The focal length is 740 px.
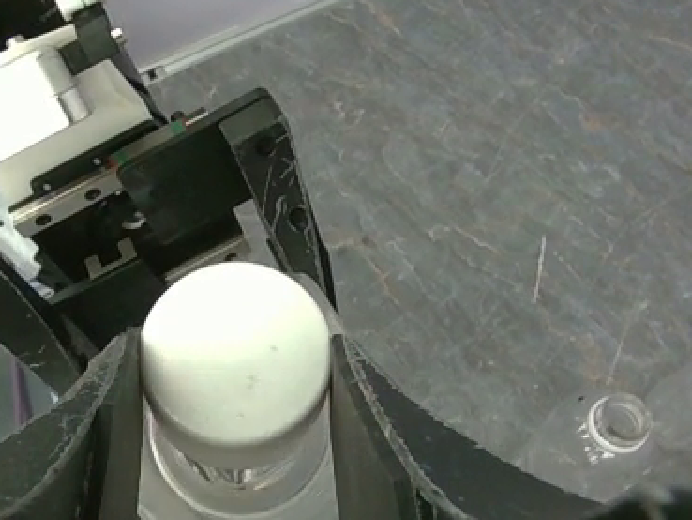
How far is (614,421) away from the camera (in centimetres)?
42.4

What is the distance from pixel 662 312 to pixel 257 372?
59.6 cm

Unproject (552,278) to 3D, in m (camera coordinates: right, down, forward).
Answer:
(0.181, 0.017, 0.680)

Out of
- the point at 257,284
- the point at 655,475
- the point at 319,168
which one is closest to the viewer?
the point at 257,284

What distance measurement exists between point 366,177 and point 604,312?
247 mm

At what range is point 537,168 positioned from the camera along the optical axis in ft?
2.40

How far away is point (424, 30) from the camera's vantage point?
81.0cm

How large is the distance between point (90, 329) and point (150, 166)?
3.46 inches

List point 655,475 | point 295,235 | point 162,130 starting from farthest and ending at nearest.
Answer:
1. point 655,475
2. point 295,235
3. point 162,130

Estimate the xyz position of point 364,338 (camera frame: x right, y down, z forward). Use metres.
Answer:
(0.015, 0.070, 0.659)

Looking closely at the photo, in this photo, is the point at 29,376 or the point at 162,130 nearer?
the point at 162,130

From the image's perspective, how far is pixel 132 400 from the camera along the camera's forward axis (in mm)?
105

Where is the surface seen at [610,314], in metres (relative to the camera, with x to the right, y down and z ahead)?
(0.225, 0.047, 0.664)

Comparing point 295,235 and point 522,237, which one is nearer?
point 295,235

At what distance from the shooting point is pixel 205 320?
146 millimetres

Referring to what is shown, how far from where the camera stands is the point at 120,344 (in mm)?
135

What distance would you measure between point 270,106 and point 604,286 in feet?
1.64

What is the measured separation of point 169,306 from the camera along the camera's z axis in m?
0.15

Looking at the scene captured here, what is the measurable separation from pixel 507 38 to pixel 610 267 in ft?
0.91

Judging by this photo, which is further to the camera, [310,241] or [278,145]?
[310,241]

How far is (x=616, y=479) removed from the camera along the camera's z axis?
1.513 ft

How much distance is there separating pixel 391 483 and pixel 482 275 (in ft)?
2.02

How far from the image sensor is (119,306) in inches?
11.77
